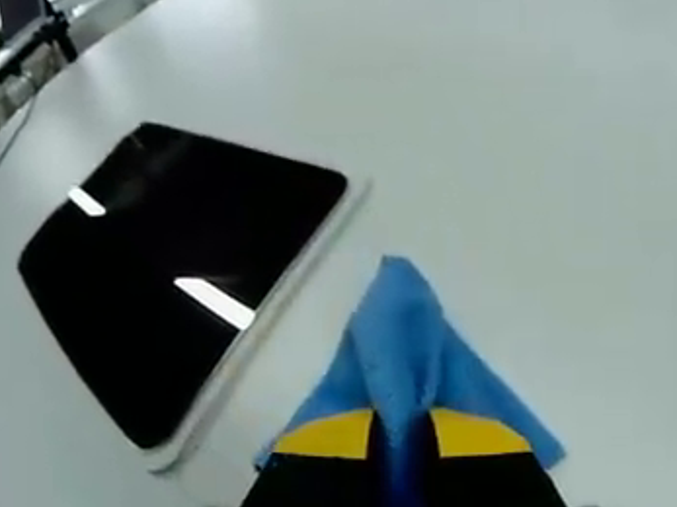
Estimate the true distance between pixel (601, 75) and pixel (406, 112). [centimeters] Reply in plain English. Between pixel (601, 75) and pixel (406, 112), the distance is 13.4 centimeters.
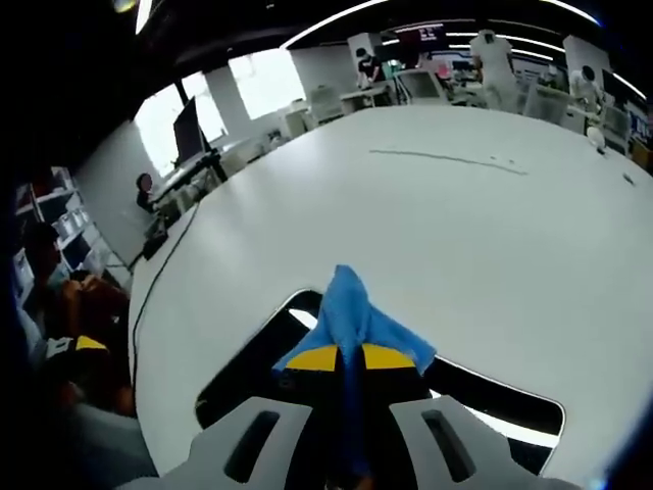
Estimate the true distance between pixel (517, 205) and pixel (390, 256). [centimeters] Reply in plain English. Between pixel (517, 205) and pixel (390, 256), the distance is 16.7 centimeters.
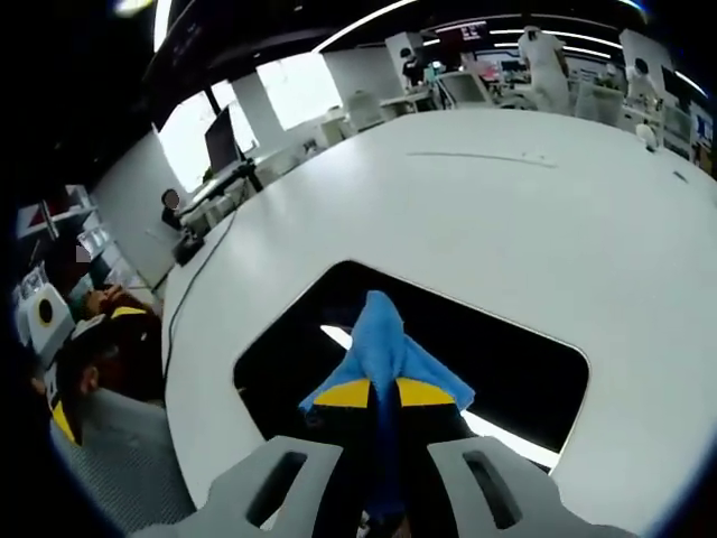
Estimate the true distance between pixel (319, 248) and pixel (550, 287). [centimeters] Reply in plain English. Between pixel (319, 248) and pixel (550, 287), the distance is 23.8 centimeters.
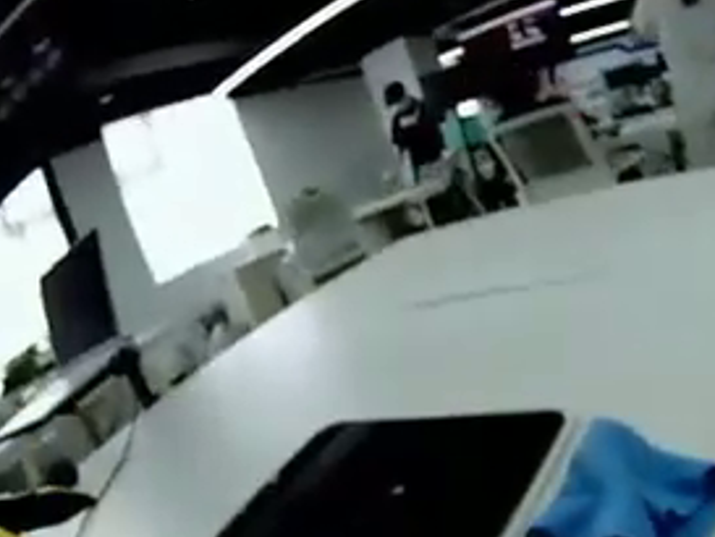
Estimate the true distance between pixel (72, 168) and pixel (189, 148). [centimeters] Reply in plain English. Between pixel (72, 168) and pixel (189, 148), the distance is 128.8 centimeters.
